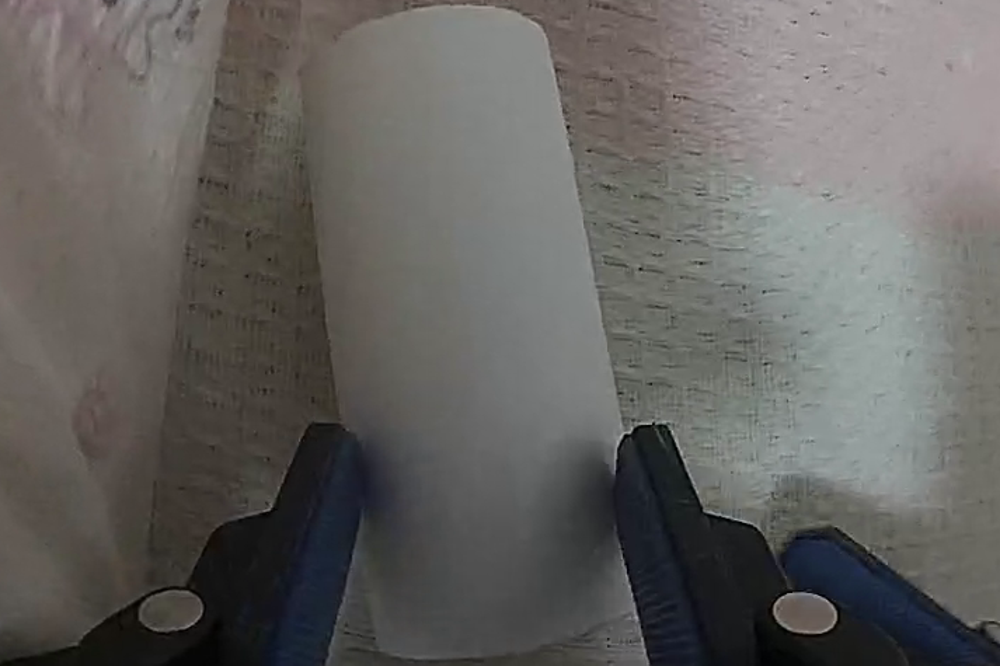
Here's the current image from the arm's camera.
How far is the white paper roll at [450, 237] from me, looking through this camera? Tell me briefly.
About 125 mm.
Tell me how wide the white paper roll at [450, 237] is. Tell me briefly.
Something like 42 mm.
